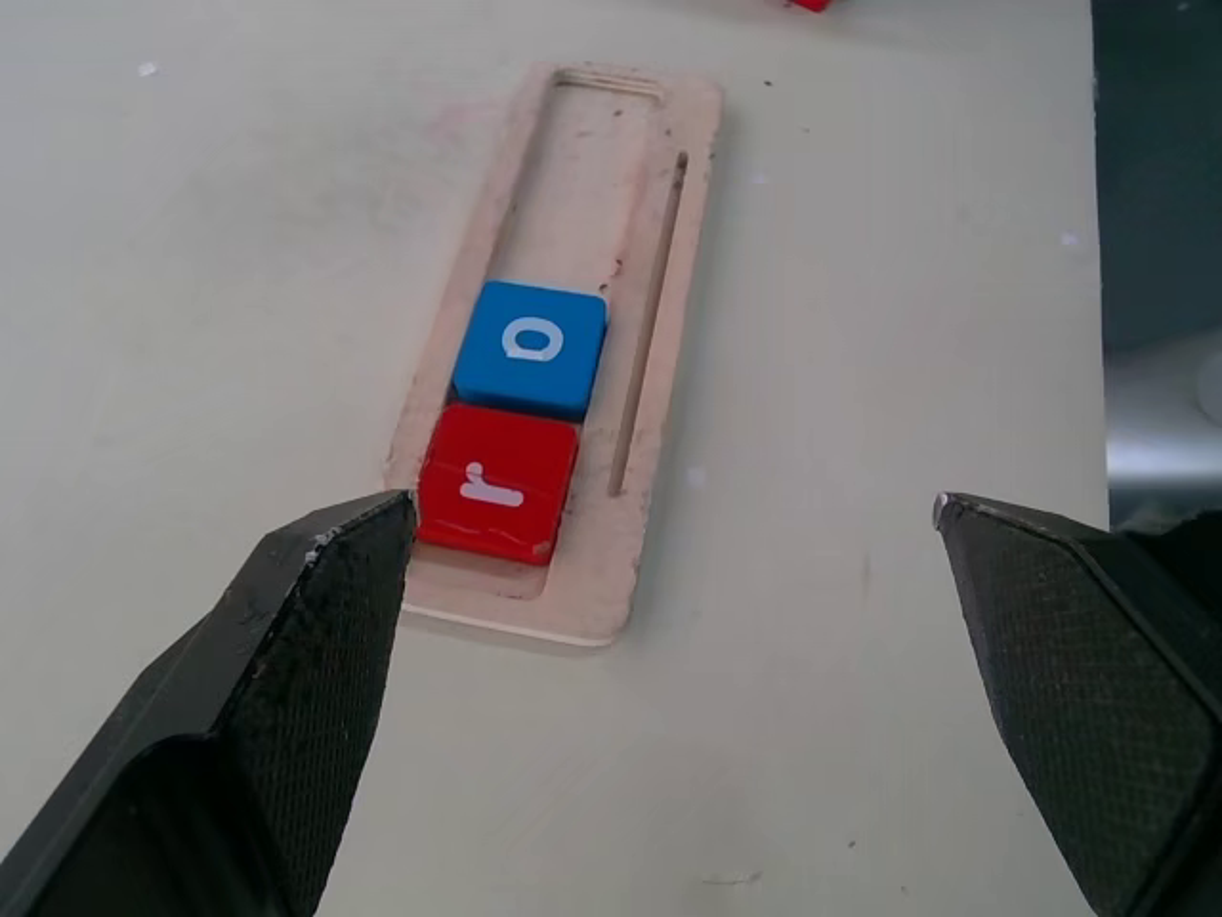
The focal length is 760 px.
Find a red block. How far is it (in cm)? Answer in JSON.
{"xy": [499, 467], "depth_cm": 16.7}
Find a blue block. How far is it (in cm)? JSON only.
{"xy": [531, 344], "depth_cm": 18.1}
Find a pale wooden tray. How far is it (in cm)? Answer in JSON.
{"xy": [592, 201], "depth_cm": 20.9}
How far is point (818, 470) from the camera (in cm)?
17.8
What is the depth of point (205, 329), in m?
0.19
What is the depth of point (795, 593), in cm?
16.5
